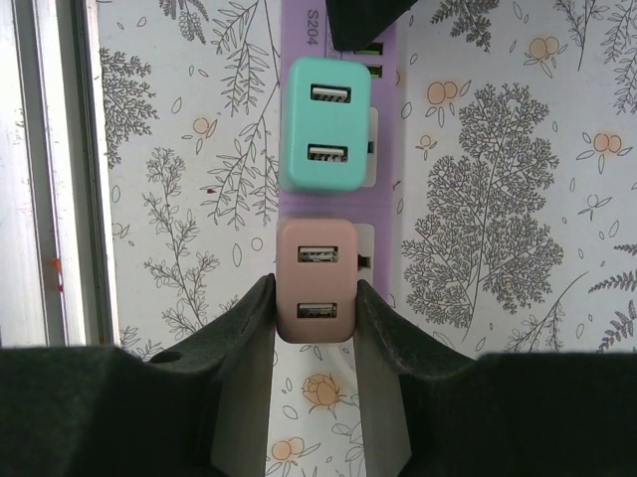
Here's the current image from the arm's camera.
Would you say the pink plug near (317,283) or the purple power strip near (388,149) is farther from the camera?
The purple power strip sits farther back.
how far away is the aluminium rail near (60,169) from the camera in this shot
The aluminium rail near (60,169) sits about 18.3 cm away.
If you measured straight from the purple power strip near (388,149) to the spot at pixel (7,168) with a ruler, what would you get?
My estimate is 17.5 cm.
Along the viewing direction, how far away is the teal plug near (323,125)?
About 11.9 cm.
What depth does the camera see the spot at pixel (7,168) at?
About 18.0 cm.
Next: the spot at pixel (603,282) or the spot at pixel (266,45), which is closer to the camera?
The spot at pixel (266,45) is closer.
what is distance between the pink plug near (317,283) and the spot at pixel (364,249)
About 4.7 cm, straight-line.
